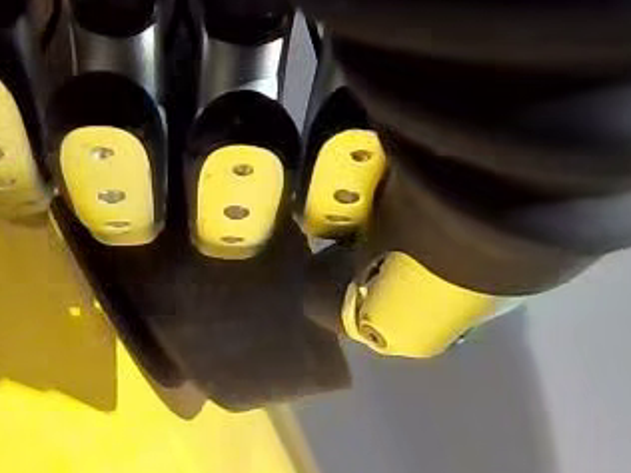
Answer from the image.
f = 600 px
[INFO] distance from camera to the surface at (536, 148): 2.5 in
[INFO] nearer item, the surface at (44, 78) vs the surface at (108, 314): The surface at (44, 78)
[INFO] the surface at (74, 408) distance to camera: 4.1 in
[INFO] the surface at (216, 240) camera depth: 4.3 in
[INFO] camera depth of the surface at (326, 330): 5.3 in
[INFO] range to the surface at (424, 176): 2.9 in
